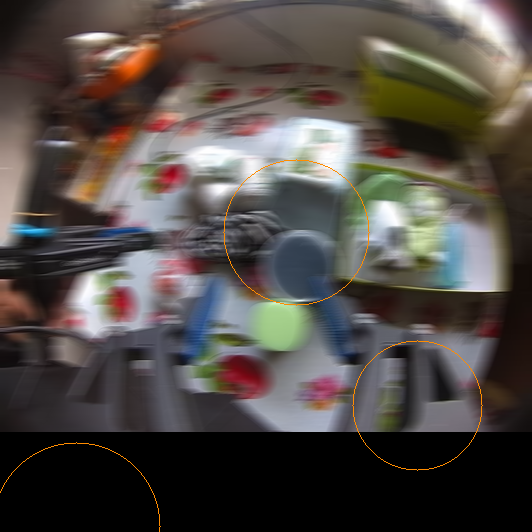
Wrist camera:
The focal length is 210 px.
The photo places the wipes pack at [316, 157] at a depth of 8.7in.
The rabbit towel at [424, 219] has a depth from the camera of 7.7in.
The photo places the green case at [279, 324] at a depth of 6.8in.
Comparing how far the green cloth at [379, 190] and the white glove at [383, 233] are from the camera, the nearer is the white glove.
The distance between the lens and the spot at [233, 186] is 10.6in.
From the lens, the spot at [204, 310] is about 3.3in away.
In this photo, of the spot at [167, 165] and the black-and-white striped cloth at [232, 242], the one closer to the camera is the black-and-white striped cloth at [232, 242].
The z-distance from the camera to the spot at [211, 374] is 8.5in.
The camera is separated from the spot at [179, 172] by 13.8in.
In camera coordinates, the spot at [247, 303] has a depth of 9.6in.
